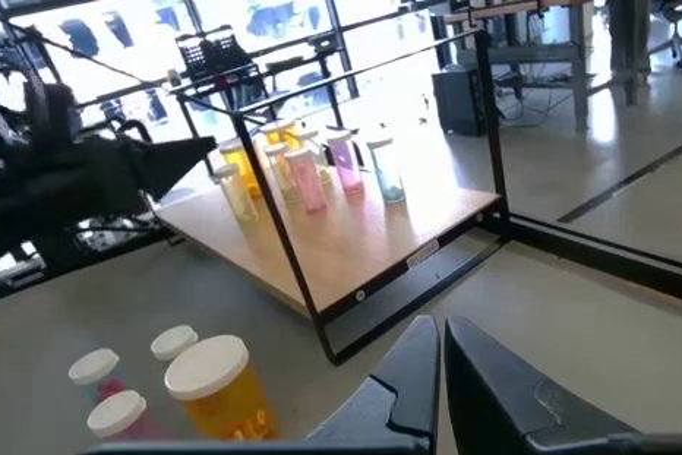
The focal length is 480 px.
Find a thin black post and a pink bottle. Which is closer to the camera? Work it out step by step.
Thin black post: pixel (252, 155), depth: about 26.9 cm
Pink bottle: pixel (300, 158), depth: about 46.8 cm
Compare the depths: 26.9 < 46.8
Closer: thin black post
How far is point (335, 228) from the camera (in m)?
0.440
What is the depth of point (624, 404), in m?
0.257
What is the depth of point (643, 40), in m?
3.296
